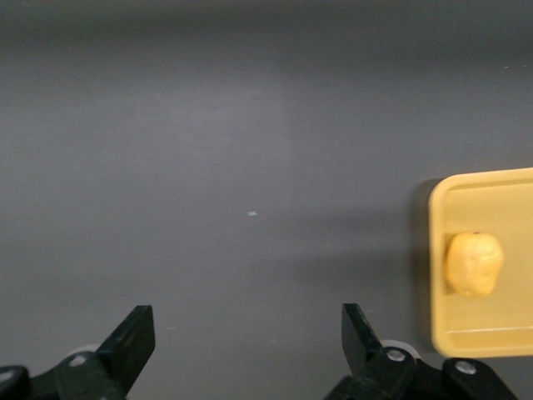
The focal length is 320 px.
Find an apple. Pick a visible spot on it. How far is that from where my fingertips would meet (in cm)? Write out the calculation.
Where the fingertips would meet: pixel (248, 325), depth ~ 16.4 cm
Apple: pixel (475, 257), depth ~ 40.8 cm
Ahead = object depth - fingertip depth = 40.8 - 16.4 = 24.4 cm
Right of the fingertips ~ 27.3 cm
Down from the fingertips ~ 0.7 cm
Total distance = sqrt(ahead**2 + right**2 + down**2) = sqrt(24.4**2 + 27.3**2 + 0.7**2) = 36.6 cm
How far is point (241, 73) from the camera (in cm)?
44.6
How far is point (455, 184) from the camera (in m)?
0.424
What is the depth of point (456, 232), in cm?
45.4
